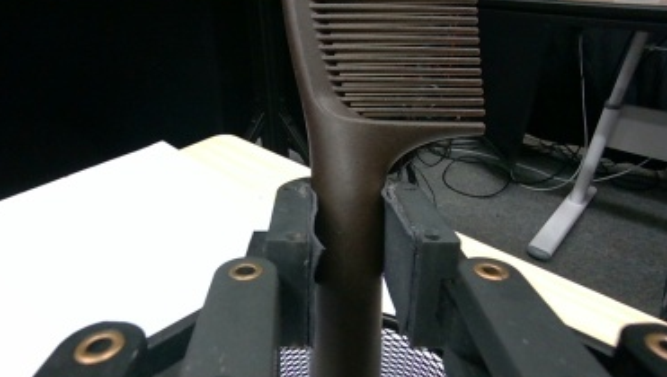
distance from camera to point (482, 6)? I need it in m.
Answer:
Approx. 0.865 m
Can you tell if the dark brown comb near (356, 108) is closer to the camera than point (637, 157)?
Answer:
Yep
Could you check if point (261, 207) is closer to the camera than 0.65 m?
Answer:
Yep
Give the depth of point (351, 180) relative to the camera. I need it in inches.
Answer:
Approx. 3.8 in
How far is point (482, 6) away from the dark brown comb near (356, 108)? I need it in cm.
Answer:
Approx. 91.0 cm
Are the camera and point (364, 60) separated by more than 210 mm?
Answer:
Nope
